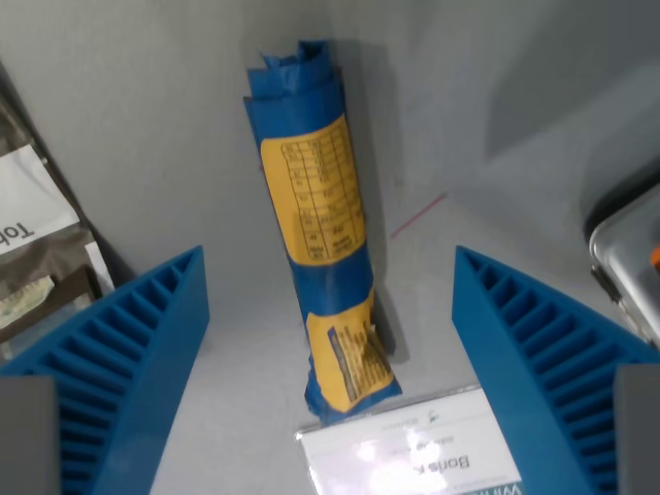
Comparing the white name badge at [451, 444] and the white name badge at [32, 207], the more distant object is the white name badge at [451, 444].
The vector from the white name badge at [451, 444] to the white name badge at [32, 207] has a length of 8.6 inches.
